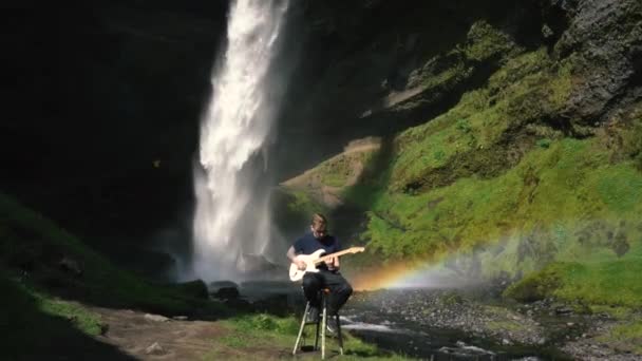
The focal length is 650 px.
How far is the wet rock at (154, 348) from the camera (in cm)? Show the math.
Endpoints: (144, 350), (165, 350)
True size ≈ 30.2 cm
Size in pixels = 165 - 144 = 21 px
Distance = focal length · true size / size in pixels = 650 · 30.2 / 21 = 934.8 cm
